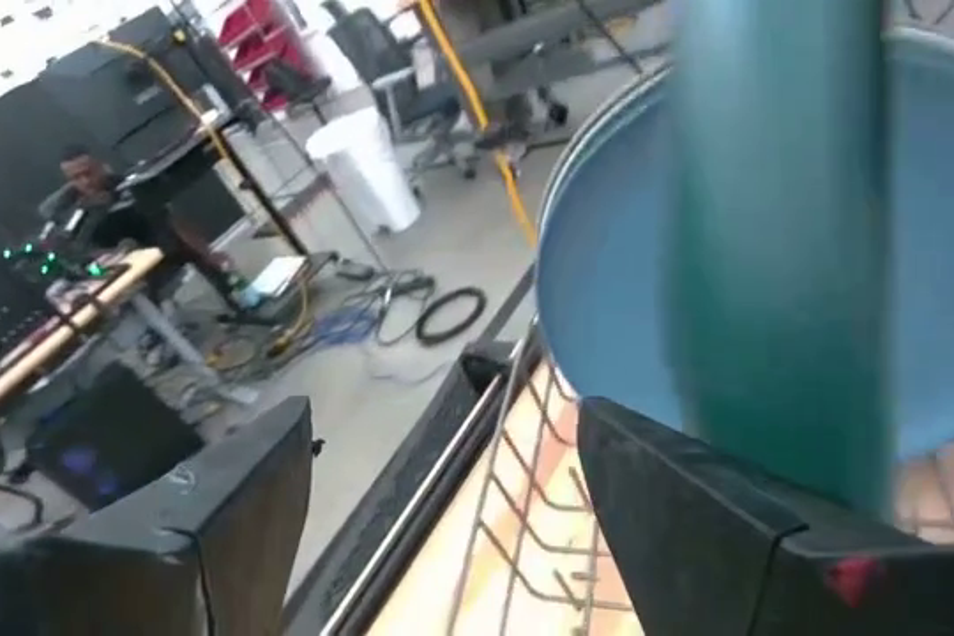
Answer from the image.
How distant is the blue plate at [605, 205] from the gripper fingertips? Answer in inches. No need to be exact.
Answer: 11 inches
